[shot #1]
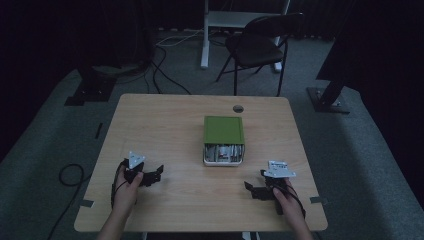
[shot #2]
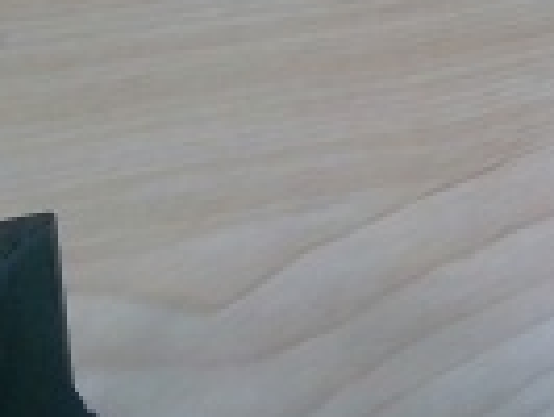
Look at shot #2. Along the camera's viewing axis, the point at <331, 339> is 140 mm out.
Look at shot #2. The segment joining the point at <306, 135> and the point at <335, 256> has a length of 27 mm.
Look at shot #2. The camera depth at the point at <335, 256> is 150 mm.
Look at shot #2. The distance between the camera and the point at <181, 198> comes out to 157 mm.
